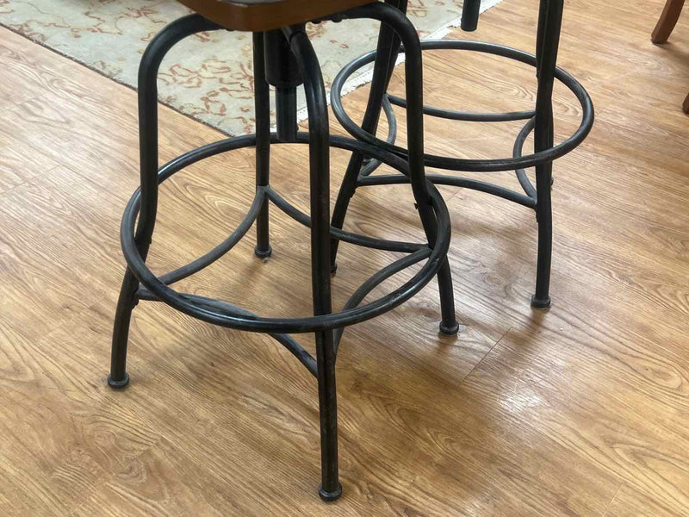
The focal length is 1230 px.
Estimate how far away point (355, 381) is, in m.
1.854
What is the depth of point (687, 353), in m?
1.906
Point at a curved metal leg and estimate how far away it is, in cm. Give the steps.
Pixel: (322, 255)
Edges: (301, 31), (332, 500)
Apparent span = √((332 − 301)² + (500 − 31)²) = 470 px
Physical span ≈ 56.1 cm
Depth = focal length × physical span ÷ apparent span = 1230 × 56.1 ÷ 470 = 146.8 cm
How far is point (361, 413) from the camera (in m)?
1.803
